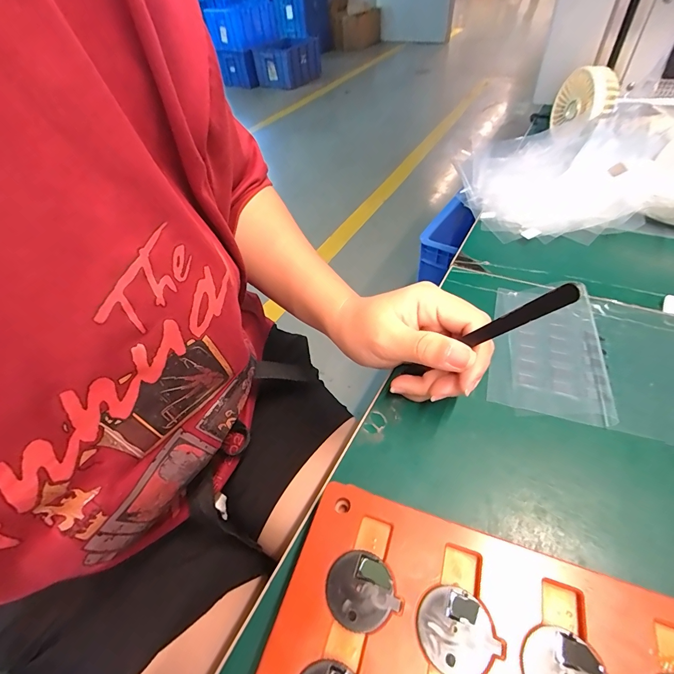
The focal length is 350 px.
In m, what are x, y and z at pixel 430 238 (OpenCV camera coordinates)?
(0.165, -0.174, 0.623)

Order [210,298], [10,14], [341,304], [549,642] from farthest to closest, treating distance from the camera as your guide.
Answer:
[341,304] > [210,298] > [549,642] > [10,14]

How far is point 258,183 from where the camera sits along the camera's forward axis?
0.303 m

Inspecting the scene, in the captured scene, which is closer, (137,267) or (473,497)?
(137,267)

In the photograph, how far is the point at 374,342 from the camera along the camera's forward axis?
0.210 metres

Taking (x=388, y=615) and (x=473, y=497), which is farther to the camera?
(x=473, y=497)

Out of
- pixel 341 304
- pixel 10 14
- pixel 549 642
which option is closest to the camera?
pixel 10 14

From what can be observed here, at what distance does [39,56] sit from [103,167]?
3.6cm

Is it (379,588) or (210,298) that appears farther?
(210,298)

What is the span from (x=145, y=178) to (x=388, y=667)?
0.225 meters

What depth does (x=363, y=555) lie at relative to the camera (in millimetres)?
161

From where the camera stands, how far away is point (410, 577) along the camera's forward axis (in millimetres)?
154

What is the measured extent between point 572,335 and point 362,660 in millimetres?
248

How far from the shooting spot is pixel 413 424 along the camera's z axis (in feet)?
0.747

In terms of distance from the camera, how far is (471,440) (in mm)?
219

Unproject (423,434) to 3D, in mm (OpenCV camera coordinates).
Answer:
(55, 61, 221)

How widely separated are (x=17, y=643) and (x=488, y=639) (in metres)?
0.338

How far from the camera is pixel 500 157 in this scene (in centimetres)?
43.6

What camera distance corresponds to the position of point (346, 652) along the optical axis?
0.143 m

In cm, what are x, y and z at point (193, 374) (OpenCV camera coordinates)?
(-8.2, 2.1, 20.0)

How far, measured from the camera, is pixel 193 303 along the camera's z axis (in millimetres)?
187

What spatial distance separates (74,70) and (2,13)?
0.067 ft

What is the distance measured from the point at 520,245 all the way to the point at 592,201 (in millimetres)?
69
